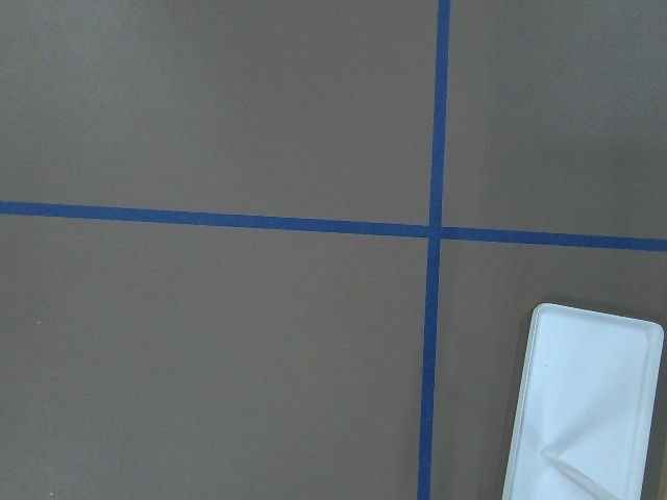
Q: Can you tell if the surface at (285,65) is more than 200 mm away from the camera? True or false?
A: true
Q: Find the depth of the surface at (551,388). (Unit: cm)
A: 38.5 cm
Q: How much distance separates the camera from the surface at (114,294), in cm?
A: 38.1 cm
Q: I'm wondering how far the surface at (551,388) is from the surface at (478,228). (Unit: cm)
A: 13.9 cm
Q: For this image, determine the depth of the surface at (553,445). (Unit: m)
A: 0.383 m
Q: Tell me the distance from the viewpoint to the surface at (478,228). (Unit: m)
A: 0.394 m
